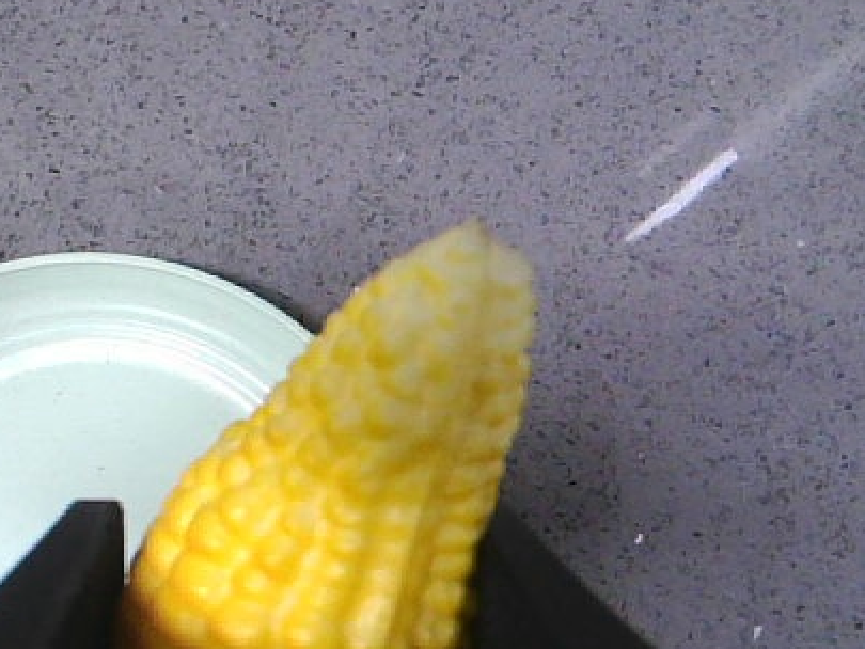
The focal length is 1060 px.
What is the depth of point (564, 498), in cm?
35.1
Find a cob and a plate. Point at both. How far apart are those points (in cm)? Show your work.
Cob: at (295, 615), depth ≈ 9.4 cm
Plate: at (43, 381), depth ≈ 32.8 cm
Offset across the image ≈ 7.7 cm
Depth offset = 32.8 − 9.4 = 23.4 cm
Total distance = √(offset across the image² + depth offset²) = √(7.7² + 23.4²) = 24.6 cm
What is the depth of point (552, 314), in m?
0.365
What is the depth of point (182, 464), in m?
0.329
